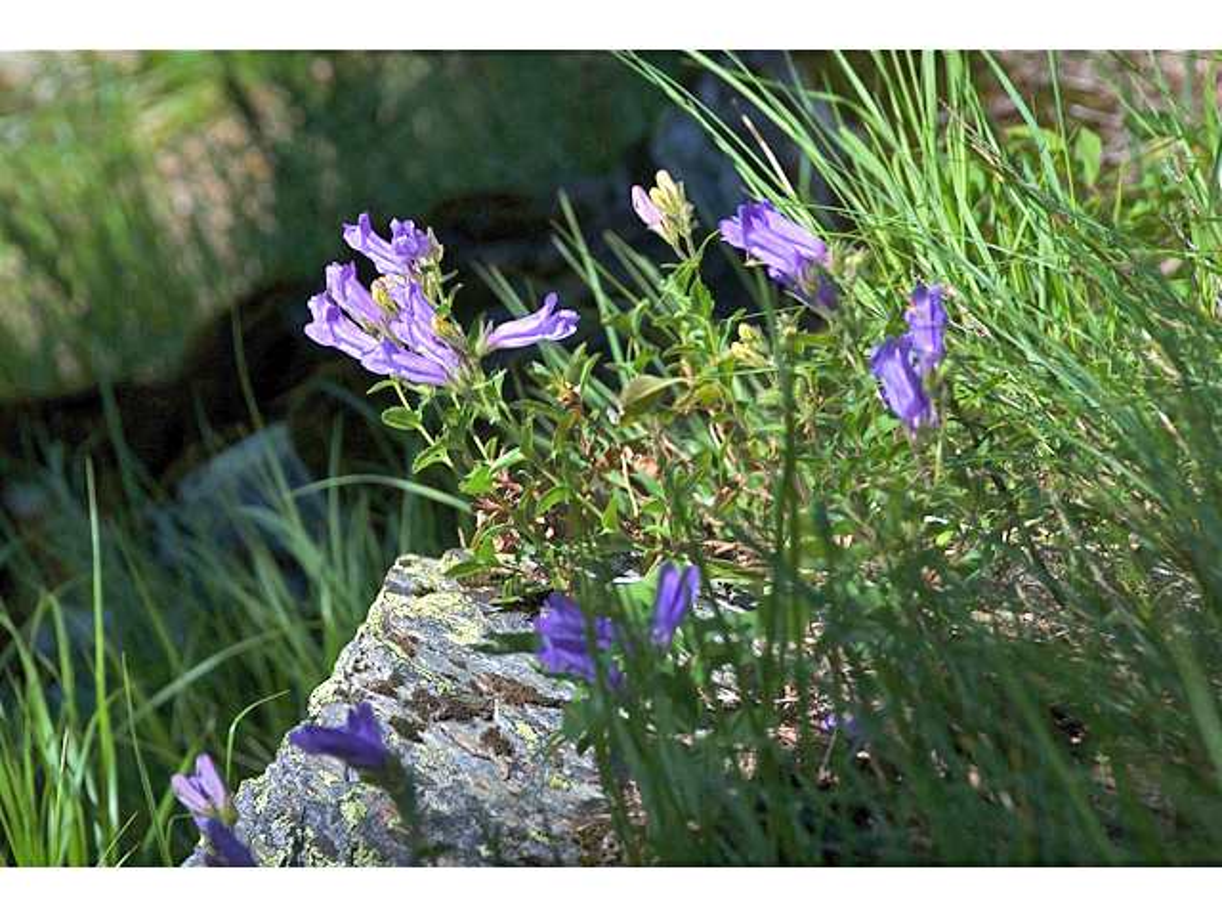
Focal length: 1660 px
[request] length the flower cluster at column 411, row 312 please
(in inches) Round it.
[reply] 4
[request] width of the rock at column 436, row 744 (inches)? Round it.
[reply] 6
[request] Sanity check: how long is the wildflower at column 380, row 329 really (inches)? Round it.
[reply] 2
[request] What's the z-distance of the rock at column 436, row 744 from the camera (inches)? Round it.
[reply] 23
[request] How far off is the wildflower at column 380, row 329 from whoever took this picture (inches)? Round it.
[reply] 24
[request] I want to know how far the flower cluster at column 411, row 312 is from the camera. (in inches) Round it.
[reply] 23
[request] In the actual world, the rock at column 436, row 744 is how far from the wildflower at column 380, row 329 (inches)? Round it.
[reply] 6
